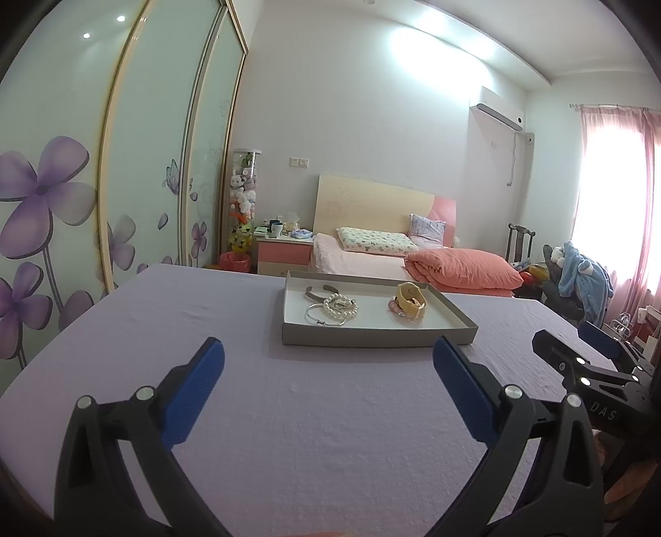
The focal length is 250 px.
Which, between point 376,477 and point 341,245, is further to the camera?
point 341,245

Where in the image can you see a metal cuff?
[319, 291]

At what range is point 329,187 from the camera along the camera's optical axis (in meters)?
2.255

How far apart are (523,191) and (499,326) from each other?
10.572 ft

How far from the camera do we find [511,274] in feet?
4.385

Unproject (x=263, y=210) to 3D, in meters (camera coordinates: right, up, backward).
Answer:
(-0.627, 0.555, -2.306)

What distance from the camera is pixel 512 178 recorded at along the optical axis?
2509 mm

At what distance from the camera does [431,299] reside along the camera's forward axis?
54.1 centimetres

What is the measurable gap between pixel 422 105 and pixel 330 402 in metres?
2.822

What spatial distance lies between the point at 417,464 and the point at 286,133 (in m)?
2.454

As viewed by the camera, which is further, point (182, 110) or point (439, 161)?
point (439, 161)

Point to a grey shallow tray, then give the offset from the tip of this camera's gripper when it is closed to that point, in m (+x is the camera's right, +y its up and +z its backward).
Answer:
(372, 335), offset (0.061, -0.059, -0.218)

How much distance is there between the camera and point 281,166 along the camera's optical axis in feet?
7.202

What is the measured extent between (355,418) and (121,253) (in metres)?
1.076

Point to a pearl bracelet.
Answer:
(341, 307)

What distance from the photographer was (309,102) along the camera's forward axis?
6.624 feet

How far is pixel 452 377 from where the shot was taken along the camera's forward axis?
3.51 inches

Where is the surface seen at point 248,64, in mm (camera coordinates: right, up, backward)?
(-793, 2002, -1781)

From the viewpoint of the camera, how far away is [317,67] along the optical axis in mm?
1891

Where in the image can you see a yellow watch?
(411,298)

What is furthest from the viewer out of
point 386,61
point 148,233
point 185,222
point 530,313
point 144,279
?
point 386,61
